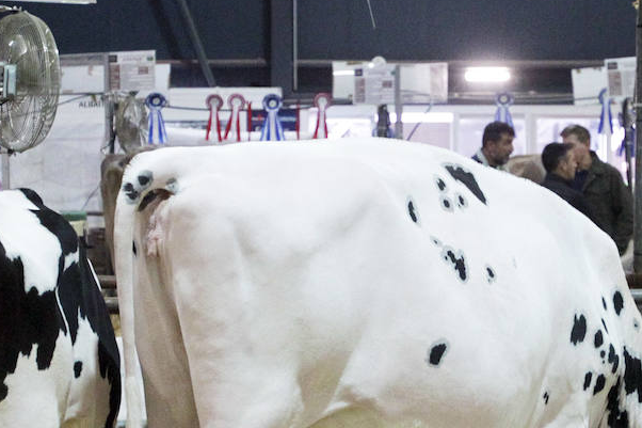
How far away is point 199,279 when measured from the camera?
329 cm

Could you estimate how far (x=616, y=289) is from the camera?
4156mm

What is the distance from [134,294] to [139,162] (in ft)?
1.14

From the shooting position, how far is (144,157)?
135 inches

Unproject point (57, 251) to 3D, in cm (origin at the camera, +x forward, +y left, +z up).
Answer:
(356, 70, -10)

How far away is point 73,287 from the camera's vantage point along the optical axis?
3.59 m

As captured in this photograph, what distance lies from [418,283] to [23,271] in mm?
1013

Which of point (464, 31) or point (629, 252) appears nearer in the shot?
point (629, 252)

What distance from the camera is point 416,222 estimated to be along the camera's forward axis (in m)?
3.56

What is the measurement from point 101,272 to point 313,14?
28.3 feet

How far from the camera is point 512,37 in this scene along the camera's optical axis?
19.3 metres

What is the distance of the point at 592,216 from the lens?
27.8 ft

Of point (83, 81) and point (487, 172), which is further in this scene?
point (83, 81)

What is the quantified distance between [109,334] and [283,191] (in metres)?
0.77

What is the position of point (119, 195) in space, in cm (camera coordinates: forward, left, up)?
(344, 51, 4)

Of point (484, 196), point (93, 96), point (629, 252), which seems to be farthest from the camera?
point (93, 96)

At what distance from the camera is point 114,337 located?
12.6 feet

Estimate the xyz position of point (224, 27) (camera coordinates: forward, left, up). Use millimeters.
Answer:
(19688, 1396, 2742)

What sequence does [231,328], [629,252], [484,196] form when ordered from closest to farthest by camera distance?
[231,328] → [484,196] → [629,252]

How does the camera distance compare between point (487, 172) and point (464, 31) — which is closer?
point (487, 172)

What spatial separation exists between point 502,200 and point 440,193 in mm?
286

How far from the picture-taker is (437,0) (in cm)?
1930

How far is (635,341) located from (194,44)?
1577 centimetres
